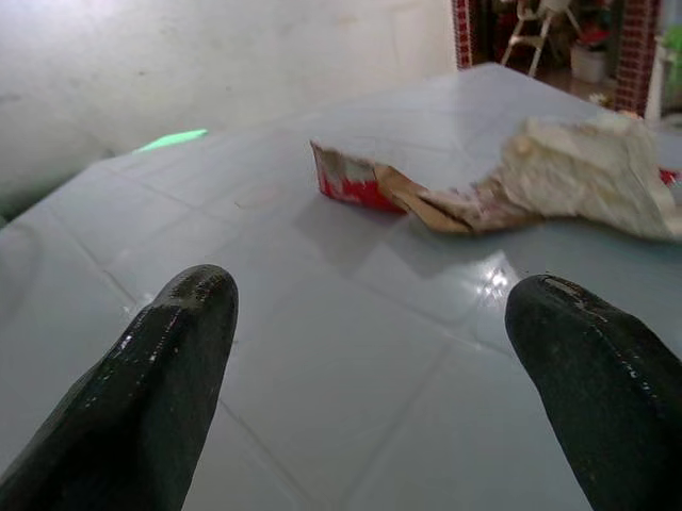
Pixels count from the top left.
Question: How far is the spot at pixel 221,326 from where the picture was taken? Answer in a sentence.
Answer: From the viewpoint of this photo, the spot at pixel 221,326 is 0.092 metres away.

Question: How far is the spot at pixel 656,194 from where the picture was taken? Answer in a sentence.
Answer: From the viewpoint of this photo, the spot at pixel 656,194 is 0.247 metres away.

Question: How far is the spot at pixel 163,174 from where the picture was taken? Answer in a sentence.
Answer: From the viewpoint of this photo, the spot at pixel 163,174 is 0.649 metres away.

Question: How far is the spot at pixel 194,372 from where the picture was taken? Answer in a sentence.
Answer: From the viewpoint of this photo, the spot at pixel 194,372 is 0.075 metres away.

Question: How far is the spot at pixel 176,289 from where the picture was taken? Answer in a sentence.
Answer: From the viewpoint of this photo, the spot at pixel 176,289 is 0.088 metres away.

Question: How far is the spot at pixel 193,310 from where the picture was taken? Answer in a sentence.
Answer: From the viewpoint of this photo, the spot at pixel 193,310 is 0.079 metres away.

